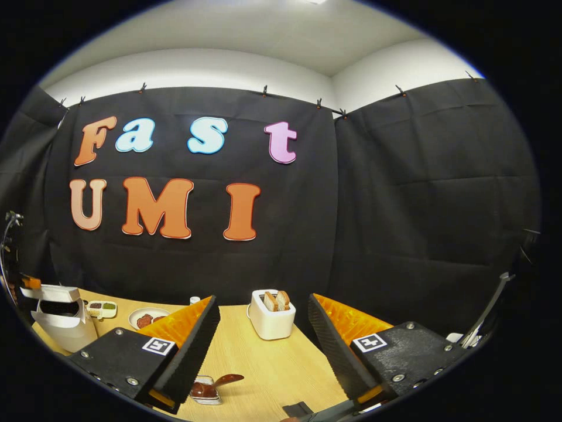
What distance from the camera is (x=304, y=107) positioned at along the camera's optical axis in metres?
1.068

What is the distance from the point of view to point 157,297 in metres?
0.732

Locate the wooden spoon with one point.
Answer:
[210,390]

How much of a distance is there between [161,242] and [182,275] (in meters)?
0.218

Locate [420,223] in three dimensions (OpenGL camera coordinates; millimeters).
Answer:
(624, -58, -660)

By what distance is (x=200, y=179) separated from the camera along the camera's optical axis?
823 millimetres

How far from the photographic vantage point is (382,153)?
86.6 centimetres

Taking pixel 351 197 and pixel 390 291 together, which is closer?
pixel 390 291

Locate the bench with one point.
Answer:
(264, 369)

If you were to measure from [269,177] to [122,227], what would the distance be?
822 millimetres

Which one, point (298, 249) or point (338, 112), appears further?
point (338, 112)

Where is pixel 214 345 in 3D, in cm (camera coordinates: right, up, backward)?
(-21.2, -52.8, -45.3)

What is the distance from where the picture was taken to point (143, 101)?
0.670 meters

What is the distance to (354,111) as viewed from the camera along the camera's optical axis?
103.4cm

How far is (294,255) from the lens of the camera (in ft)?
3.329

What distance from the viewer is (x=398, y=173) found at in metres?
0.781

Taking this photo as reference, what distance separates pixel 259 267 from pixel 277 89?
4.509 ft

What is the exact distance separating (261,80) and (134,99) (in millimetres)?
908
